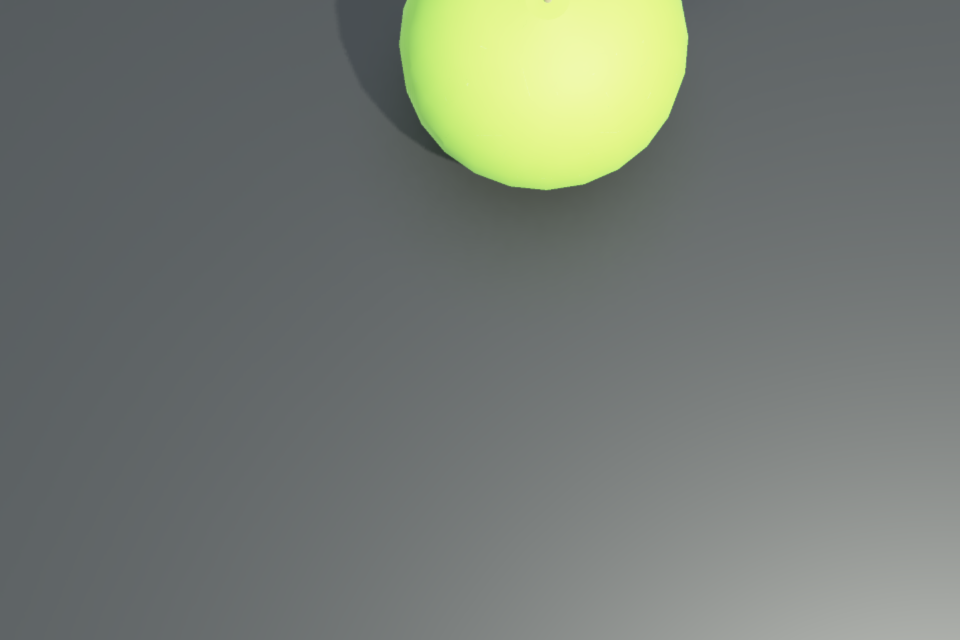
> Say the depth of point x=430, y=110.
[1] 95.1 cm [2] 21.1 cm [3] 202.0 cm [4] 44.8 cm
4
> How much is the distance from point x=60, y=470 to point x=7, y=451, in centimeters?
1.7 cm
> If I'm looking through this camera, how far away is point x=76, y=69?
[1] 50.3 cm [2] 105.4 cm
1
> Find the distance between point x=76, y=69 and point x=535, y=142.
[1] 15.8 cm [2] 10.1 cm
1
